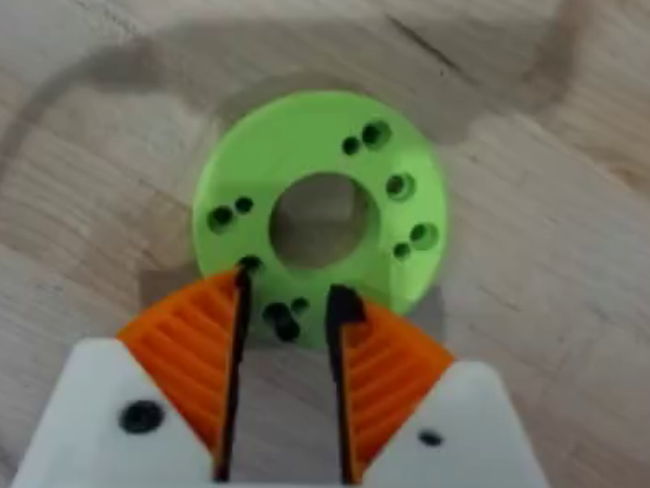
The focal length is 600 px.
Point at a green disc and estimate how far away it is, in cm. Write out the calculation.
Position in the image: (311, 130)
Endpoints: (197, 262), (440, 167)
Apparent size = sqrt((440 - 197)^2 + (262 - 167)^2) = 261 px
Physical size ≈ 8.7 cm
Distance = focal length * physical size / apparent size = 600 * 8.7 / 261 = 20.0 cm
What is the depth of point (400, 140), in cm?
19.8
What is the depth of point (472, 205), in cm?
22.1
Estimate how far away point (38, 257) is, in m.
0.212
